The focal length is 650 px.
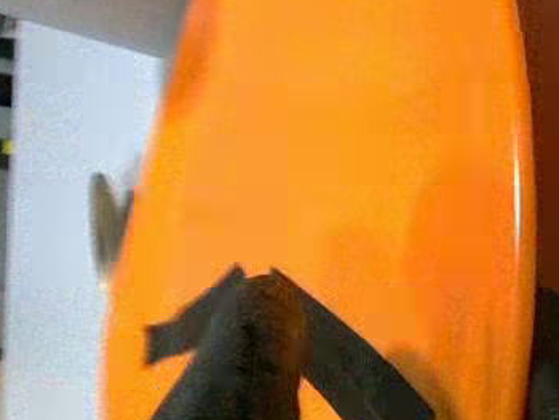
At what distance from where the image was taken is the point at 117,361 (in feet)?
0.917

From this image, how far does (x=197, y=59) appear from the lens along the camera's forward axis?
0.247 meters

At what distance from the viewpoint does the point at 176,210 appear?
257 mm

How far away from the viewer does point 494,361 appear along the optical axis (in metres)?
0.069

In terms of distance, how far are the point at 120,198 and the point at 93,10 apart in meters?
0.113

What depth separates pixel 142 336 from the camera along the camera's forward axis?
0.265 m

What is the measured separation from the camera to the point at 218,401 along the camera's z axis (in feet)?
0.231

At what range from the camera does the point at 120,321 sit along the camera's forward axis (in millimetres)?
279

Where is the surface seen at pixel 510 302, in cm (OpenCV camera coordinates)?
(2.5, 1.0, 6.7)

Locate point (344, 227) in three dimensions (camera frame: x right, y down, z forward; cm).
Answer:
(1.5, 0.4, 14.7)

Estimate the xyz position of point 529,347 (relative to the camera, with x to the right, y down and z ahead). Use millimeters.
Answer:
(27, 15, 67)

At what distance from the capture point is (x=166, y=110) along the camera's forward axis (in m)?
0.268

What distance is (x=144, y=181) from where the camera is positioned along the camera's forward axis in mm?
279
